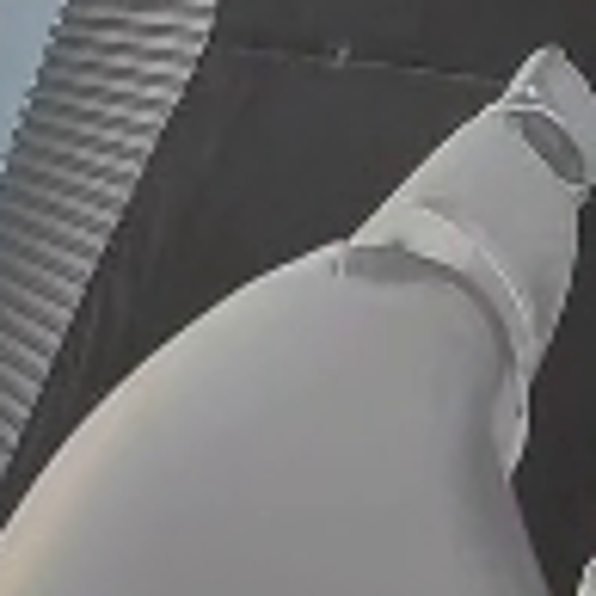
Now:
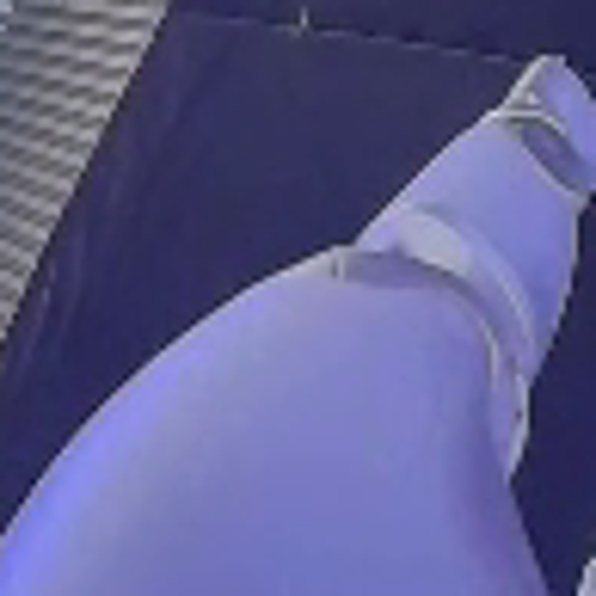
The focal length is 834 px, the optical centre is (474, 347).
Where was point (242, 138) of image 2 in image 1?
[284, 171]
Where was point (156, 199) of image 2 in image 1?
[199, 232]
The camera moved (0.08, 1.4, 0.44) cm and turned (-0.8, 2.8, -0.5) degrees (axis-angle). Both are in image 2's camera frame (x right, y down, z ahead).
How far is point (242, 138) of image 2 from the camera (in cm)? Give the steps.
Match in image 1: (284, 171)
Lens distortion: too large to triangulate
Depth ≈ 98.5 cm
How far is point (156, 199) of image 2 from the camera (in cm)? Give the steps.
Match in image 1: (199, 232)
Lens distortion: too large to triangulate
Depth ≈ 101.9 cm
